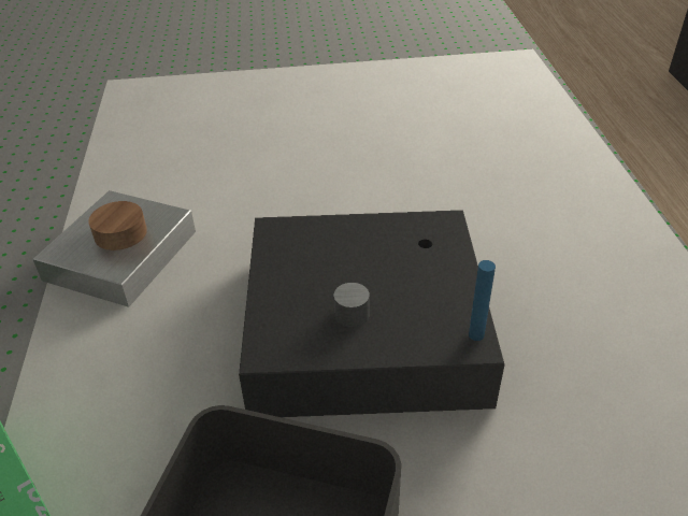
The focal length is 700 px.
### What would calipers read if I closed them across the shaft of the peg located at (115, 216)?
About 2.8 cm.

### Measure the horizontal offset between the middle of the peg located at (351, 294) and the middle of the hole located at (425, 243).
About 6.0 cm.

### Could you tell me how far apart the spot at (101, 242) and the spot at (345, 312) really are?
About 14.7 cm.

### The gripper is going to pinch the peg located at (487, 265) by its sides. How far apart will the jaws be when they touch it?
About 0.7 cm.

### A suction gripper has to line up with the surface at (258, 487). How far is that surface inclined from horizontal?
About 0 degrees.

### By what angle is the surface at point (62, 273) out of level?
About 89 degrees.

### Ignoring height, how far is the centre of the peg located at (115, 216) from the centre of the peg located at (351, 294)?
About 14.6 cm.

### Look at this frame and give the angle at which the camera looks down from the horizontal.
About 41 degrees.

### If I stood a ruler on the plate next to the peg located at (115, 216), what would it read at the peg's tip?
About 1.1 cm.

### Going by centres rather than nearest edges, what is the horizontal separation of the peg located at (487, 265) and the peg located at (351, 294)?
About 5.4 cm.

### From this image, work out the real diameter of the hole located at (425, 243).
About 0.7 cm.

